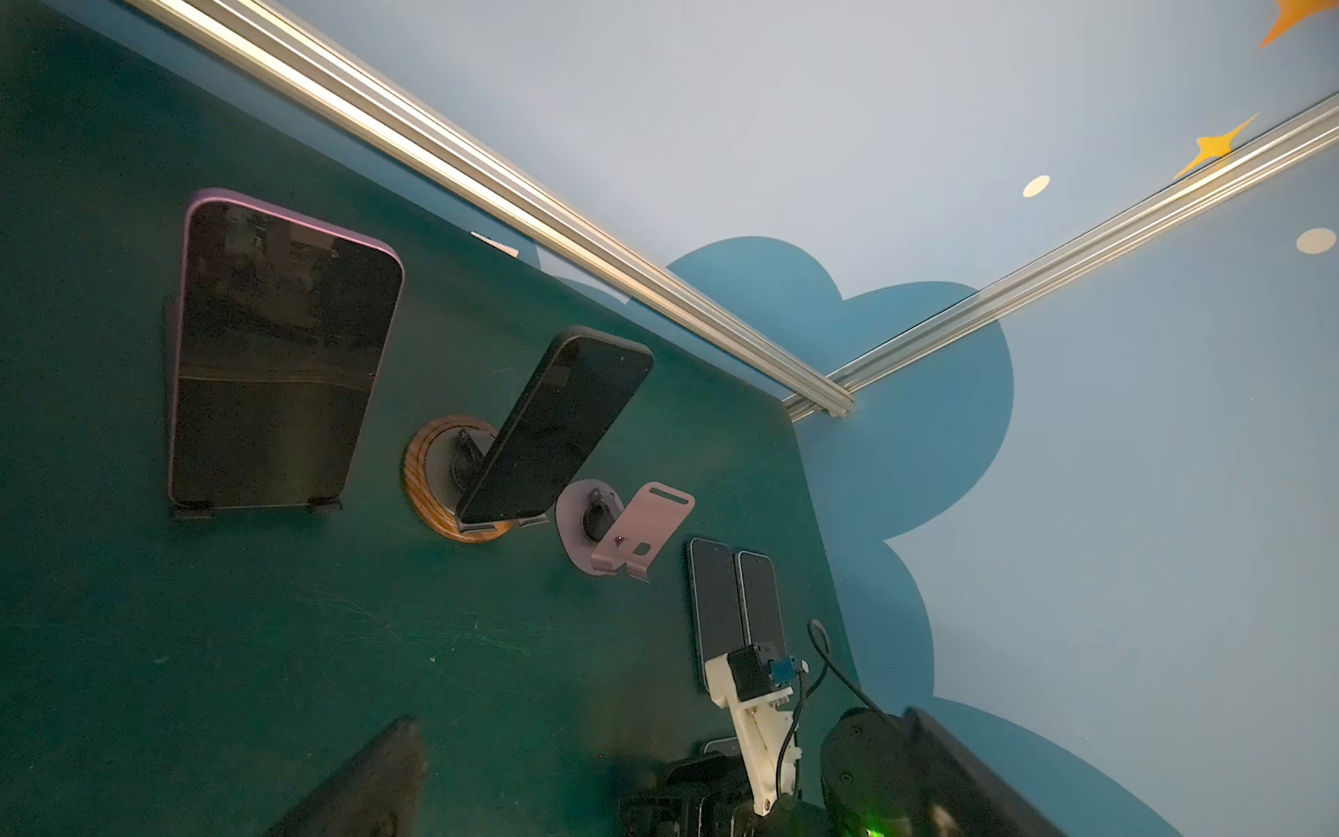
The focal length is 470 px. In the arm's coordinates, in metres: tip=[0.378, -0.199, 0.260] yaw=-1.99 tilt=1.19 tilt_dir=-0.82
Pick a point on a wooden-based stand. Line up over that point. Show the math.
Wooden-based stand: pixel (424, 471)
Spot straight below the gripper: (324, 771)
Offset right in the image ≈ 0.003 m
Offset up in the image ≈ 0.162 m
Image right, in the arm's axes = (cos(yaw), sin(yaw)) = (cos(-1.99), sin(-1.99)) = (-0.407, -0.913)
Image up, in the arm's axes = (-sin(yaw), cos(yaw)) = (0.913, -0.407)
Move = offset right × image right + offset up × image up = 0.003 × (-0.407, -0.913) + 0.162 × (0.913, -0.407) = (0.147, -0.069) m
Target = tip + move = (0.378, -0.199) + (0.147, -0.069) = (0.525, -0.268) m
Length of the move = √(0.147² + (-0.069)²) = 0.162 m
Lined up before moving (within 0.02 m)? 0.162 ≥ 0.02, so no
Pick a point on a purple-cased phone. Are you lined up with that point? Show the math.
Purple-cased phone: pixel (283, 354)
Spot straight below the gripper: (324, 771)
Offset right in the image ≈ -0.086 m
Offset up in the image ≈ 0.141 m
Image right, in the arm's axes = (cos(yaw), sin(yaw)) = (cos(-1.99), sin(-1.99)) = (-0.407, -0.913)
Image up, in the arm's axes = (-sin(yaw), cos(yaw)) = (0.913, -0.407)
Move = offset right × image right + offset up × image up = -0.086 × (-0.407, -0.913) + 0.141 × (0.913, -0.407) = (0.164, 0.021) m
Target = tip + move = (0.378, -0.199) + (0.164, 0.021) = (0.542, -0.178) m
Length of the move = √(0.164² + 0.021²) = 0.165 m
Lined up (within 0.02 m)? 0.165 ≥ 0.02, so no
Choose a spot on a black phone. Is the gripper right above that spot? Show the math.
Black phone: pixel (558, 427)
Spot straight below the gripper: (324, 771)
Offset right in the image ≈ 0.040 m
Offset up in the image ≈ 0.157 m
Image right, in the arm's axes = (cos(yaw), sin(yaw)) = (cos(-1.99), sin(-1.99)) = (-0.407, -0.913)
Image up, in the arm's axes = (-sin(yaw), cos(yaw)) = (0.913, -0.407)
Move = offset right × image right + offset up × image up = 0.040 × (-0.407, -0.913) + 0.157 × (0.913, -0.407) = (0.127, -0.100) m
Target = tip + move = (0.378, -0.199) + (0.127, -0.100) = (0.505, -0.299) m
Length of the move = √(0.127² + (-0.100)²) = 0.162 m
Lined up (within 0.02 m)? 0.162 ≥ 0.02, so no
